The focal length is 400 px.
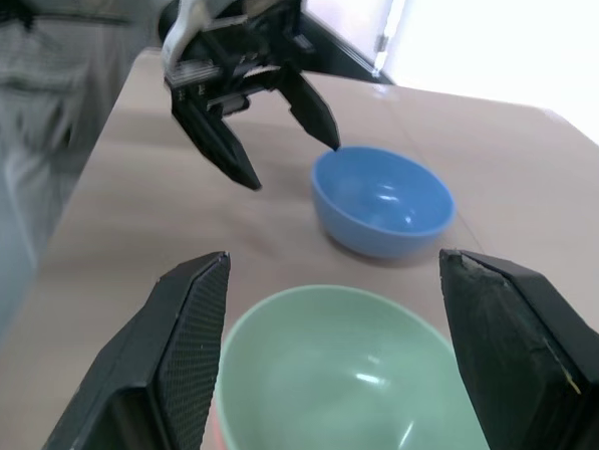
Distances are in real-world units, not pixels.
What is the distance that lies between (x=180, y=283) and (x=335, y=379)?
7.93 inches

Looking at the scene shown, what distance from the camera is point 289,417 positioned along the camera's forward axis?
0.764 feet

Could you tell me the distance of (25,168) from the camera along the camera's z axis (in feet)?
3.020

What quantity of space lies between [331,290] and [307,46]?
0.182 metres

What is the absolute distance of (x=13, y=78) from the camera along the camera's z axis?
86.0cm

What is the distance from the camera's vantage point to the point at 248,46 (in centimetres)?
25.3

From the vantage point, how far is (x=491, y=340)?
0.075m

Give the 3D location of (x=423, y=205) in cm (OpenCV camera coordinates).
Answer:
(12.6, -2.0, 40.2)

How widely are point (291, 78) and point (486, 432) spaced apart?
27.6cm

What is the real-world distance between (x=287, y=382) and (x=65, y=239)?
0.214 metres

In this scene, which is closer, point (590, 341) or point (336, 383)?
point (590, 341)

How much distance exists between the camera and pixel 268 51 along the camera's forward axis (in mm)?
277

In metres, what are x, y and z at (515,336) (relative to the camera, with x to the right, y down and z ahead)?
(0.037, 0.019, 0.067)

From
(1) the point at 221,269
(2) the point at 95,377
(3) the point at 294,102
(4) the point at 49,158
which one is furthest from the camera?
(4) the point at 49,158

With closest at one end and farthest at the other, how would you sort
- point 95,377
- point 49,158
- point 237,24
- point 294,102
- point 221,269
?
point 95,377 < point 221,269 < point 237,24 < point 294,102 < point 49,158

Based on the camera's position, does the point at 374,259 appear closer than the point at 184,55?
No

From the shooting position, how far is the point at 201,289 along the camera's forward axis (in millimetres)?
78

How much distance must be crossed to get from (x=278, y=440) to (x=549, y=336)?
196mm

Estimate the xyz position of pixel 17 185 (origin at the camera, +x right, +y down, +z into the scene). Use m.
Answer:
(-0.667, -0.094, 0.924)

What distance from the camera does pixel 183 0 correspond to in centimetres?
22.9

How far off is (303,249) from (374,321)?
0.424 ft

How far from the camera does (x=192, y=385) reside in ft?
0.233
